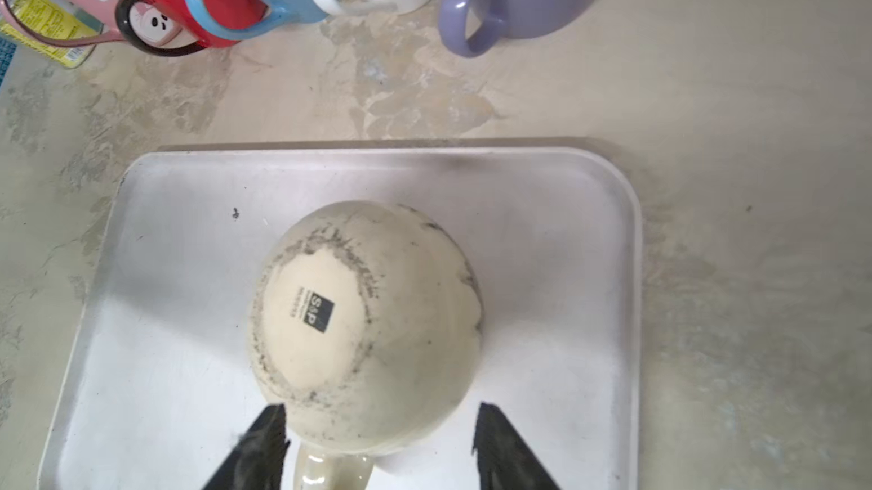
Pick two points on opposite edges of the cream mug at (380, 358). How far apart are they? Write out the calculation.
Actual size ≈ 8.3 cm
Edges: (262, 392), (479, 330)
Apparent size = √((479 − 262)² + (392 − 330)²) = 226 px
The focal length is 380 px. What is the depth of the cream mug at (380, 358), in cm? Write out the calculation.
Distance = focal length × actual size / apparent size = 380 × 8.3 / 226 = 14.0 cm
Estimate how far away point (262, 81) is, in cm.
30.9
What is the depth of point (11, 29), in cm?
38.2
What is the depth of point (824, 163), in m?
0.161
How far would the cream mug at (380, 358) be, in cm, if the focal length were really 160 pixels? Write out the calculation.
Distance = focal length × actual size / apparent size = 160 × 8.3 / 226 = 5.9 cm
